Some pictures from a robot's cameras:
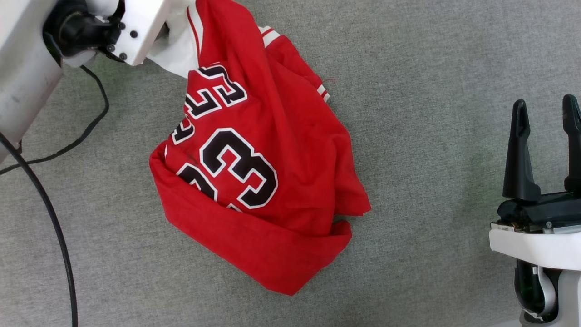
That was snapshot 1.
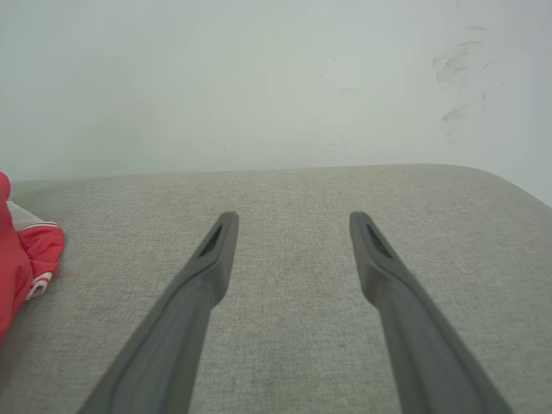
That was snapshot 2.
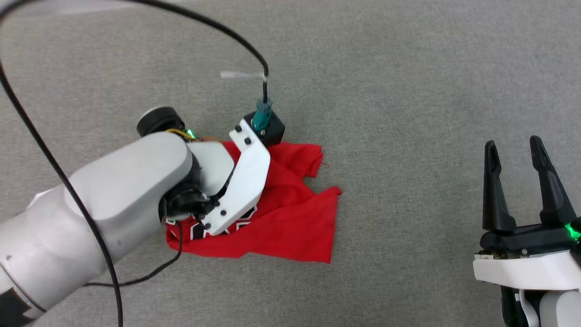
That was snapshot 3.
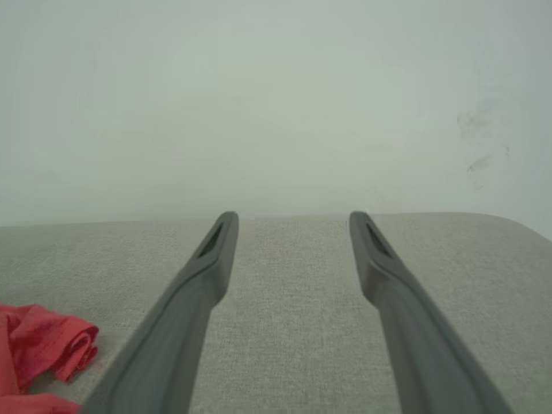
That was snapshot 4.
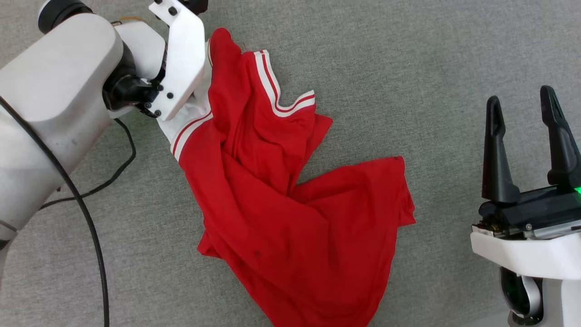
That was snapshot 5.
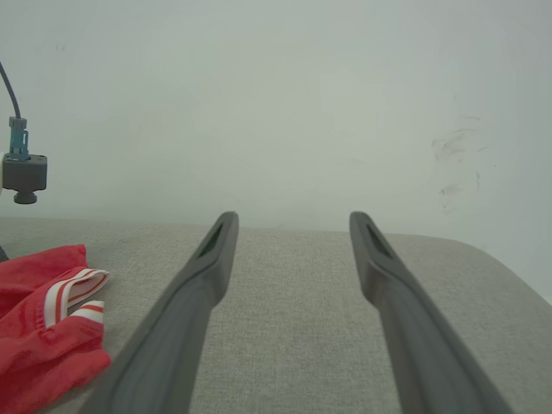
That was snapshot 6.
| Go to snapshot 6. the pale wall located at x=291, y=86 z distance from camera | 19.7 inches |
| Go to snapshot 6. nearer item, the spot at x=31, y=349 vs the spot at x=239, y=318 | the spot at x=31, y=349 |
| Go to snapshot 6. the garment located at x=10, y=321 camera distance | 7.9 inches |
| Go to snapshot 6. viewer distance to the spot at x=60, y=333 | 7.6 inches |
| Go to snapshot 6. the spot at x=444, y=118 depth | 20.2 inches |
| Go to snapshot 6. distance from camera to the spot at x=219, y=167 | 22.3 inches |
